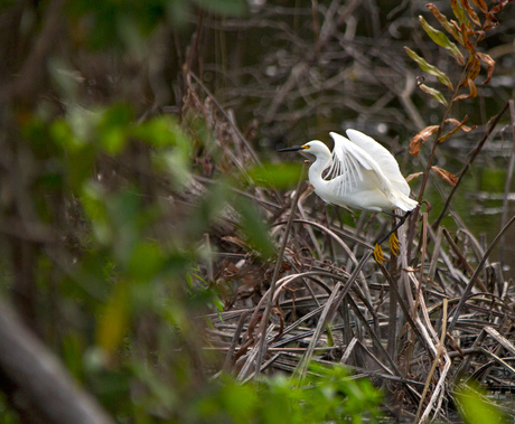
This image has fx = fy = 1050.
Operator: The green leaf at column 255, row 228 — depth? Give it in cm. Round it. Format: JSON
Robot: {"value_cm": 145}
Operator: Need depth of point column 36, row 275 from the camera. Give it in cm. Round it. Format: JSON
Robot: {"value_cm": 147}
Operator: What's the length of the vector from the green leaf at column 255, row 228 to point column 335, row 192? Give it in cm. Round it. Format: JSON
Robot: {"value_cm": 136}
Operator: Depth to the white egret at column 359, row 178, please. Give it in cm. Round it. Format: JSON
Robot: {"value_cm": 268}
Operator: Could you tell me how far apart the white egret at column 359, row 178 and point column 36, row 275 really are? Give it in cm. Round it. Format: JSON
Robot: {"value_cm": 135}
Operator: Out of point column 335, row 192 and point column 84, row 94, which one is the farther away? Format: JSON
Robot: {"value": "point column 335, row 192"}
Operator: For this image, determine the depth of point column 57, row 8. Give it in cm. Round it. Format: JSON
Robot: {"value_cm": 139}
